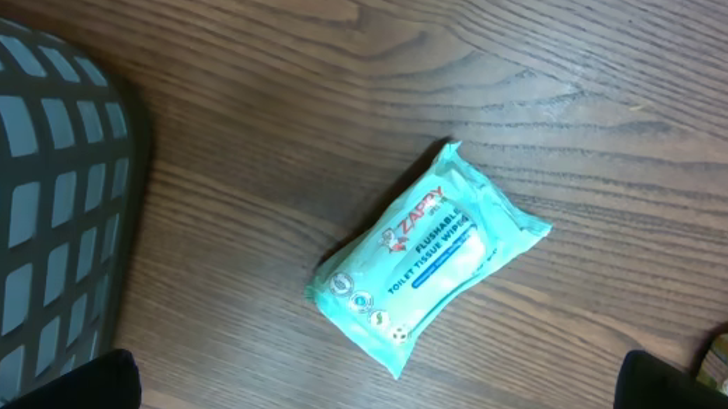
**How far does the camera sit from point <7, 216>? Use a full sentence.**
In camera coordinates, point <7, 216> has a depth of 15.5 centimetres.

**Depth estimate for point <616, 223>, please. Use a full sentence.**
From the lens, point <616, 223> is about 26.9 centimetres away.

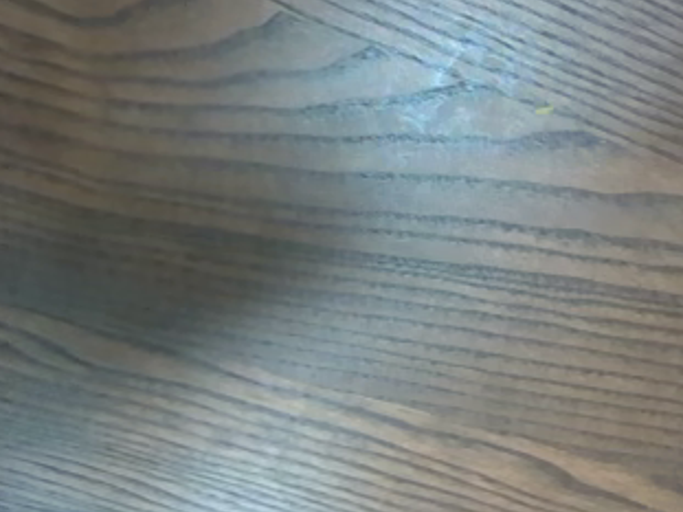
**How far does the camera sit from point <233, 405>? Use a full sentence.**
In camera coordinates, point <233, 405> has a depth of 26.3 centimetres.

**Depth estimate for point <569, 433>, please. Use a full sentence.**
From the lens, point <569, 433> is about 28.4 centimetres away.

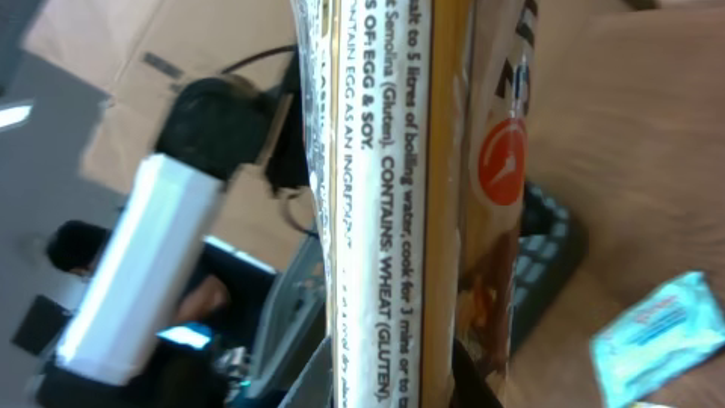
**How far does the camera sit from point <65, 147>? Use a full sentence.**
In camera coordinates, point <65, 147> has a depth of 330.5 centimetres.

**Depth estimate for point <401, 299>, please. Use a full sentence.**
From the lens, point <401, 299> is about 6.0 centimetres away.

